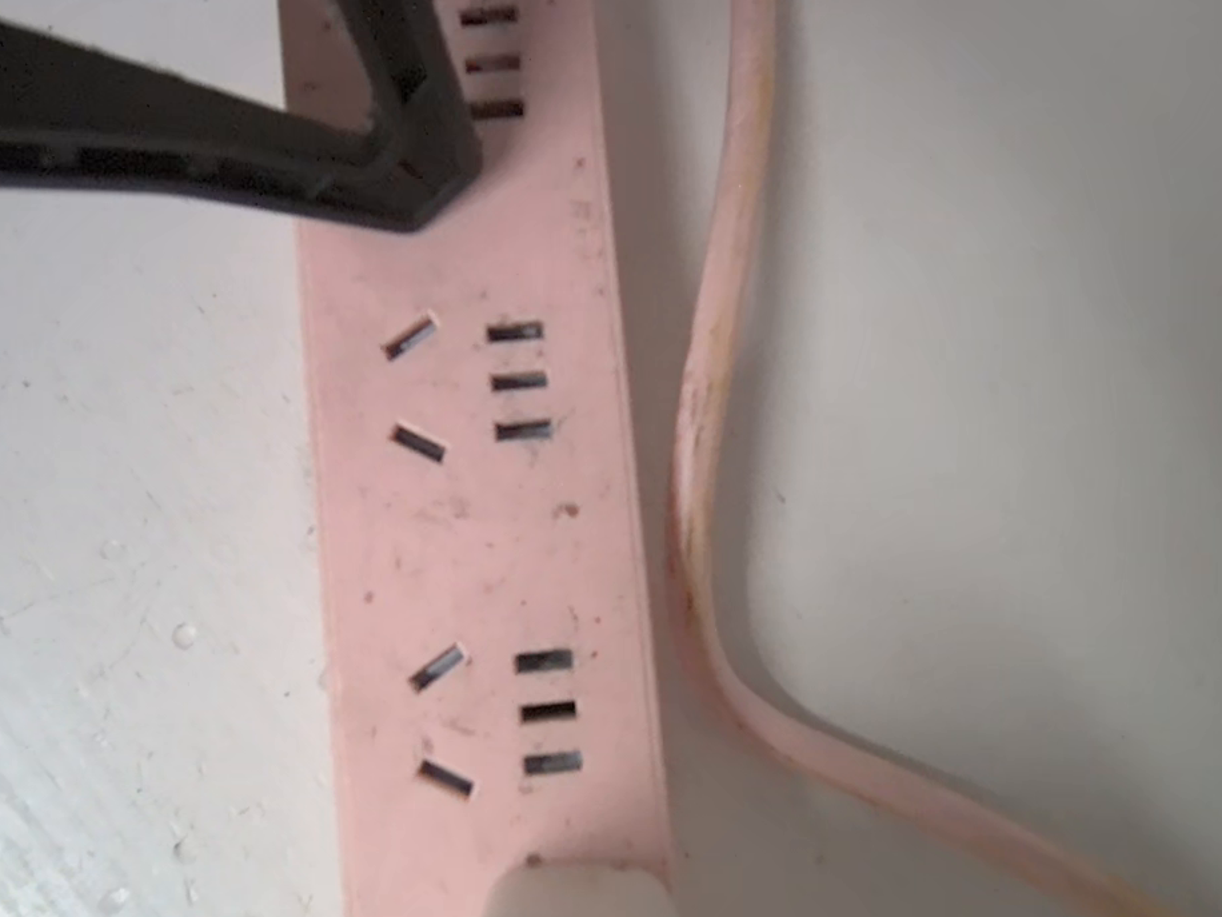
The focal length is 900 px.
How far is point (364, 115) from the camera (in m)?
0.115
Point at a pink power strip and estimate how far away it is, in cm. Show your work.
Pixel: (487, 621)
Opposite edges: (316, 491), (632, 464)
Size in pixels = √((632 - 316)² + (491 - 464)²) = 317 px
Physical size ≈ 3.9 cm
Distance = focal length × physical size / size in pixels = 900 × 3.9 / 317 = 11.1 cm
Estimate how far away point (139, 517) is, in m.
0.130
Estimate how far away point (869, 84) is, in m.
0.133
